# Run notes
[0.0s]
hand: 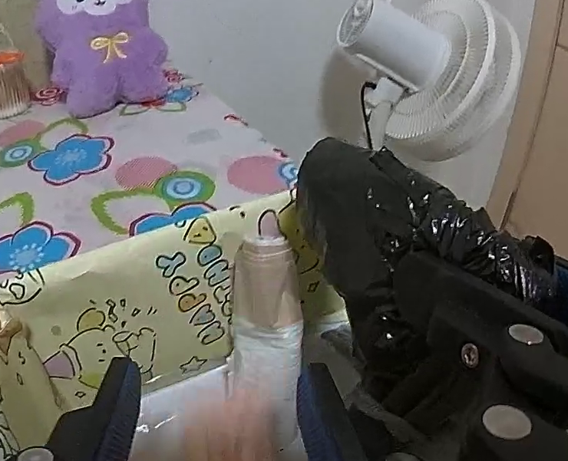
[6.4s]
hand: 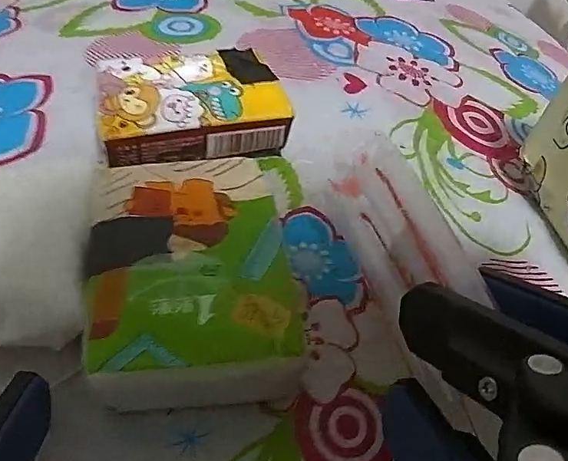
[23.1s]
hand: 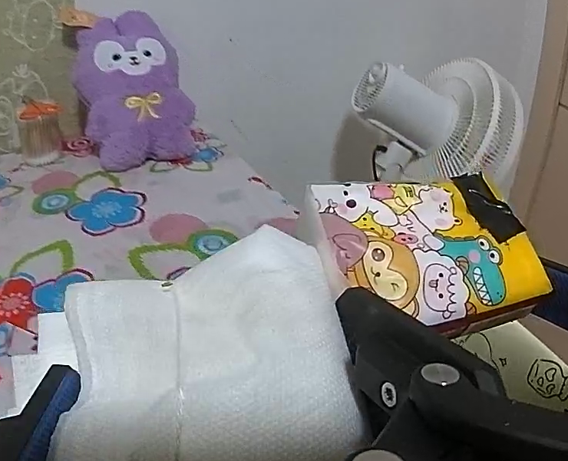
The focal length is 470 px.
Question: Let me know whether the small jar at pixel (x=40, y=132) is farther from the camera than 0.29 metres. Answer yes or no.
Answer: Yes.

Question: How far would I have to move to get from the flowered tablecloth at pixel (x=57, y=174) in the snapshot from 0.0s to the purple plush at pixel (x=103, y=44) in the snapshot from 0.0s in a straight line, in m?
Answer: Roughly 0.172 metres.

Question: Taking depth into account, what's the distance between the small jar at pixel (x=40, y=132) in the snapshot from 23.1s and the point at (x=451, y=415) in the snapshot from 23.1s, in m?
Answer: Roughly 0.576 metres.

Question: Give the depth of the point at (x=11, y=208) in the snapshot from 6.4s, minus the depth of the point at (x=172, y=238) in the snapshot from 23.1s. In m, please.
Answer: -0.294 metres.

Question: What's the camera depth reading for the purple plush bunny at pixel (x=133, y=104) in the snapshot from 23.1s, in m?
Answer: Roughly 0.517 metres.

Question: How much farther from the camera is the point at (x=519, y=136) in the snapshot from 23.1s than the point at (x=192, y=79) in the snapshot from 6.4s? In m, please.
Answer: 0.467 metres.

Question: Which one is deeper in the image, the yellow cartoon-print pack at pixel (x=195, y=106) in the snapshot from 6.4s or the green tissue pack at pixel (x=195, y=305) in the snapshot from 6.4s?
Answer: The yellow cartoon-print pack.

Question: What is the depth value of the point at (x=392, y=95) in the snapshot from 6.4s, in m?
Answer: Roughly 0.242 metres.

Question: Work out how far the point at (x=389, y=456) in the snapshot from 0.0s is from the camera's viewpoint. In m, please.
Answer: Roughly 0.074 metres.

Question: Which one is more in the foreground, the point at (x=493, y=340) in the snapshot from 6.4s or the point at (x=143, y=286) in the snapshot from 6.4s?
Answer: The point at (x=493, y=340) in the snapshot from 6.4s.

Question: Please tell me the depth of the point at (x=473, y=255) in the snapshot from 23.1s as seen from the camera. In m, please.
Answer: Roughly 0.135 metres.

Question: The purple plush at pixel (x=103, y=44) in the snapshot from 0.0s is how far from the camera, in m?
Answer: Roughly 0.459 metres.

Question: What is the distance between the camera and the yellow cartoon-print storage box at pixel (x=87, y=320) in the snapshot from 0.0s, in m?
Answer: Roughly 0.165 metres.

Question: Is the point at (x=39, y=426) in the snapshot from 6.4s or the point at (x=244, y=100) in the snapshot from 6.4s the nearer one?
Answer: The point at (x=39, y=426) in the snapshot from 6.4s.

